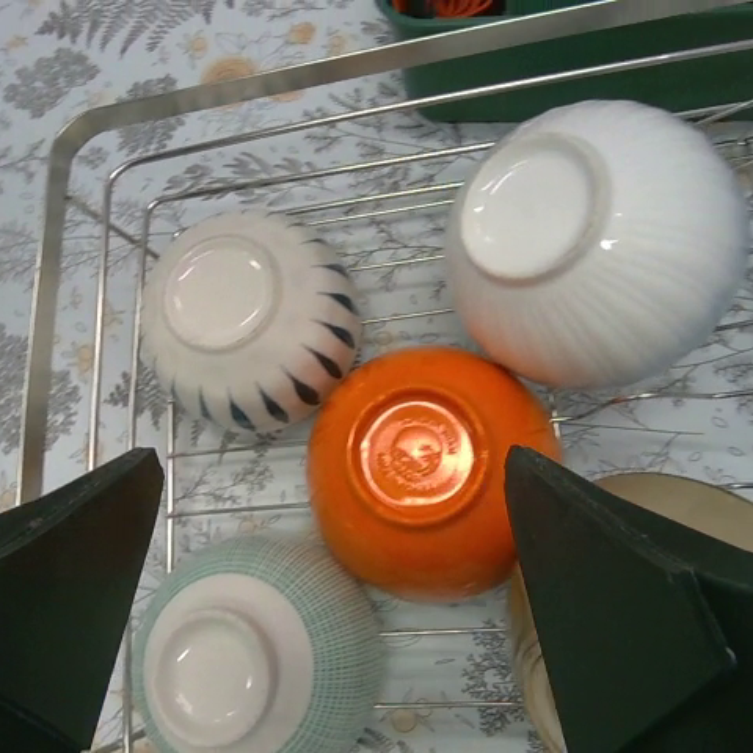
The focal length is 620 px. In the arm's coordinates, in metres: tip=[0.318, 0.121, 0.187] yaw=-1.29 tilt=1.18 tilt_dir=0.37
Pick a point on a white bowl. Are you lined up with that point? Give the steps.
White bowl: at (598, 231)
Going straight down, the gripper lands at: (385, 502)
Offset right in the image ≈ 0.079 m
Offset up in the image ≈ 0.082 m
Image right, in the arm's axes = (cos(yaw), sin(yaw)) = (cos(-1.29), sin(-1.29)) = (0.277, -0.961)
Image up, in the arm's axes = (-sin(yaw), cos(yaw)) = (0.961, 0.277)
Move = offset right × image right + offset up × image up = 0.079 × (0.277, -0.961) + 0.082 × (0.961, 0.277) = (0.101, -0.053) m
Goal = tip + move = (0.318, 0.121) + (0.101, -0.053) = (0.419, 0.068) m
Distance to move = √(0.101² + (-0.053)²) = 0.114 m
Lined up (within 0.02 m)? 0.114 ≥ 0.02, so no
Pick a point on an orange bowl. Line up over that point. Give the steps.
Orange bowl: at (414, 435)
Going straight down, the gripper lands at: (385, 502)
Offset right in the image ≈ 0.013 m
Offset up in the image ≈ 0.026 m
Image right, in the arm's axes = (cos(yaw), sin(yaw)) = (cos(-1.29), sin(-1.29)) = (0.277, -0.961)
Image up, in the arm's axes = (-sin(yaw), cos(yaw)) = (0.961, 0.277)
Move = offset right × image right + offset up × image up = 0.013 × (0.277, -0.961) + 0.026 × (0.961, 0.277) = (0.029, -0.005) m
Goal = tip + move = (0.318, 0.121) + (0.029, -0.005) = (0.347, 0.116) m
Distance to move = √(0.029² + (-0.005)²) = 0.029 m
Lined up before the move (within 0.02 m)? 0.029 ≥ 0.02, so no
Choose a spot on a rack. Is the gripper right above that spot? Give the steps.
Rack: at (378, 204)
Going straight down, the gripper lands at: (385, 502)
Offset right in the image ≈ -0.011 m
Offset up in the image ≈ 0.179 m
Image right, in the arm's axes = (cos(yaw), sin(yaw)) = (cos(-1.29), sin(-1.29)) = (0.277, -0.961)
Image up, in the arm's axes = (-sin(yaw), cos(yaw)) = (0.961, 0.277)
Move = offset right × image right + offset up × image up = -0.011 × (0.277, -0.961) + 0.179 × (0.961, 0.277) = (0.169, 0.060) m
Goal = tip + move = (0.318, 0.121) + (0.169, 0.060) = (0.487, 0.181) m
Distance to move = √(0.169² + 0.060²) = 0.179 m
Lined up (within 0.02 m)? 0.179 ≥ 0.02, so no
